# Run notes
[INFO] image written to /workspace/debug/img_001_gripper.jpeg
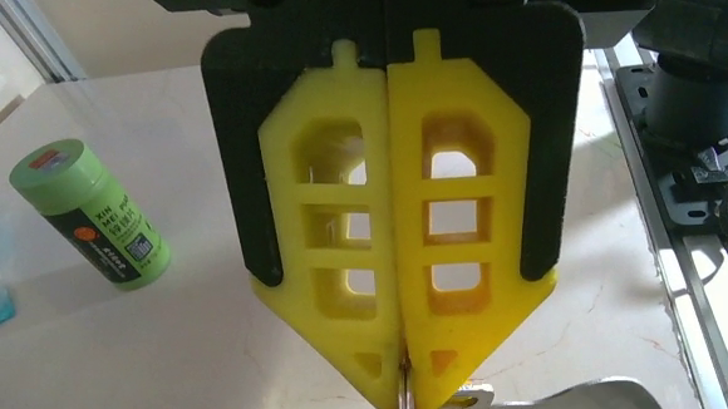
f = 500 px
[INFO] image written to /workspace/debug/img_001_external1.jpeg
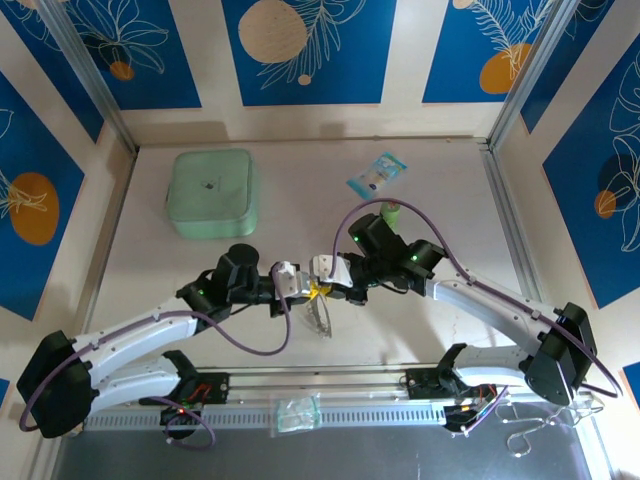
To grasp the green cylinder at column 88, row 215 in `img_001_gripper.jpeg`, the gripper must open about 5.0 cm.
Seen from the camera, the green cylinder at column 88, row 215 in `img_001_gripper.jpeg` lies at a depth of 32.3 cm.
